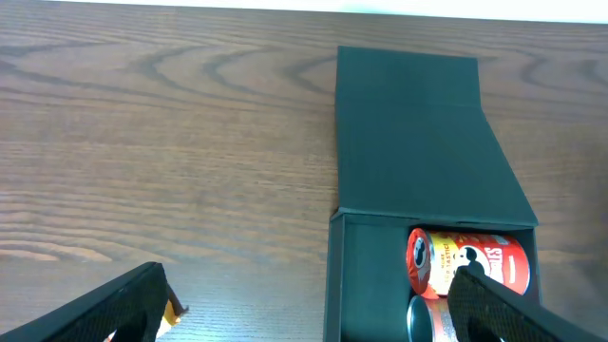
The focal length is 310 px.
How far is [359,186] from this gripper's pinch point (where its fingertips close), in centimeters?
22.9

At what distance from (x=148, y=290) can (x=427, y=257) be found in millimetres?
288

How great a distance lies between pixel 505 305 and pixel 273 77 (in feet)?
1.288

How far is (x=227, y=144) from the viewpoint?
39.3 centimetres

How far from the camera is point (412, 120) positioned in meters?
0.388

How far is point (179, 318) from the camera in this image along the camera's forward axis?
34.3 cm

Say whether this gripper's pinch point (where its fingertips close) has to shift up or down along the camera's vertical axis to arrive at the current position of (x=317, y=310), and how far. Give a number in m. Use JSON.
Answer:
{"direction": "down", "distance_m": 0.125}

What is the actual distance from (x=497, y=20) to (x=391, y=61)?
0.596ft

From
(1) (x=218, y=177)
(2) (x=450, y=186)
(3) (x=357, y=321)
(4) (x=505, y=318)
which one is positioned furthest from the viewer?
(1) (x=218, y=177)

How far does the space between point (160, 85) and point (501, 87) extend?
1.534 feet

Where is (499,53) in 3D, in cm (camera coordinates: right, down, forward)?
(27.9, -17.0, 44.1)

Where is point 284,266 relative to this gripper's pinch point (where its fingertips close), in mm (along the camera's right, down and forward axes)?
(-25, 78, 267)

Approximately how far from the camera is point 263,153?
39.3 centimetres

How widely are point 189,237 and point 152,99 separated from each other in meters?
0.188

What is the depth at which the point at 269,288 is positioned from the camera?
1.167 ft

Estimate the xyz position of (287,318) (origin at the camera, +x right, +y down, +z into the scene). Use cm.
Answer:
(-2.2, 16.7, 34.9)

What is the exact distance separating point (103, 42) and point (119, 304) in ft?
1.532

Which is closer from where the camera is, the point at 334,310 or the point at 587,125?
the point at 334,310

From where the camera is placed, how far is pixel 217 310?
0.348 metres

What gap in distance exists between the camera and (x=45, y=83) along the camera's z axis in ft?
1.319

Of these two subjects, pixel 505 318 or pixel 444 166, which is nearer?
pixel 505 318

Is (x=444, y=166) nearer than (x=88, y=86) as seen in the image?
Yes

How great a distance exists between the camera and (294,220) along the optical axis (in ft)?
1.230

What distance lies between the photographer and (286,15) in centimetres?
44.1

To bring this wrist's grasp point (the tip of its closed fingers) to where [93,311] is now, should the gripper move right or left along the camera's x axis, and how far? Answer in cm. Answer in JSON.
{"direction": "left", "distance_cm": 4.4}

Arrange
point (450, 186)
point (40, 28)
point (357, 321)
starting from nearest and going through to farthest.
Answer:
point (450, 186) → point (357, 321) → point (40, 28)

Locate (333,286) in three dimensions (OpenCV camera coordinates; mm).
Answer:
(28, 118, 317)
